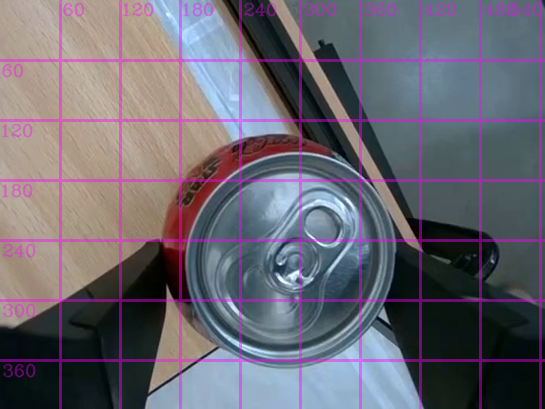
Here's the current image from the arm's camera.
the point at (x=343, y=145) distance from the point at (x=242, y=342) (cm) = 17
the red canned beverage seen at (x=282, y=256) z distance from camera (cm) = 10
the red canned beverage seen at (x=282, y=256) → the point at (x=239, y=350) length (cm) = 3
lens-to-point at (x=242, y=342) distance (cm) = 9
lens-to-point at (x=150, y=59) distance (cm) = 19
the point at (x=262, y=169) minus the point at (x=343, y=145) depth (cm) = -14
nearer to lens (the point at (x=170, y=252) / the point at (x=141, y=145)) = point at (x=170, y=252)
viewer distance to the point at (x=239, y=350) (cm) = 9
